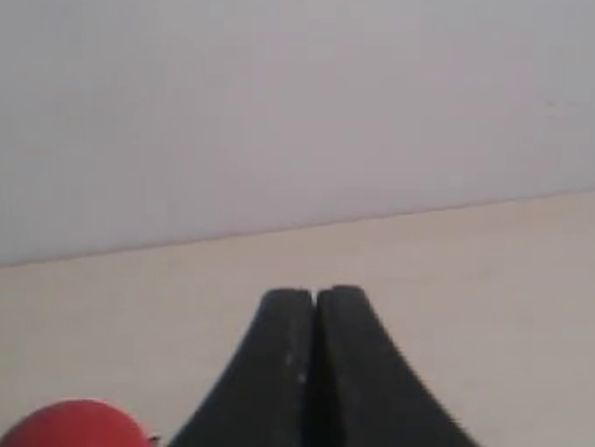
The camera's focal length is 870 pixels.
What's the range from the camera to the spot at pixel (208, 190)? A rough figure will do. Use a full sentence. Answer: The range from the camera to the spot at pixel (208, 190) is 725 millimeters.
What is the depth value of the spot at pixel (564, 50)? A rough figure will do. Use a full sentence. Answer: The spot at pixel (564, 50) is at a depth of 628 millimeters.
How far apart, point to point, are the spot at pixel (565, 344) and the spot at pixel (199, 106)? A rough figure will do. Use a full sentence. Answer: The spot at pixel (199, 106) lies at a distance from the spot at pixel (565, 344) of about 322 millimeters.
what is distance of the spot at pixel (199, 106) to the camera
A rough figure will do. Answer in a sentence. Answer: The camera's distance to the spot at pixel (199, 106) comes out to 682 millimeters.
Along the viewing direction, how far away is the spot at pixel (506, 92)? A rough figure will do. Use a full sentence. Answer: The camera sees the spot at pixel (506, 92) at a depth of 652 millimeters.
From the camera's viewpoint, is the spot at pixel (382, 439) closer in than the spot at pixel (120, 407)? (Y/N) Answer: Y
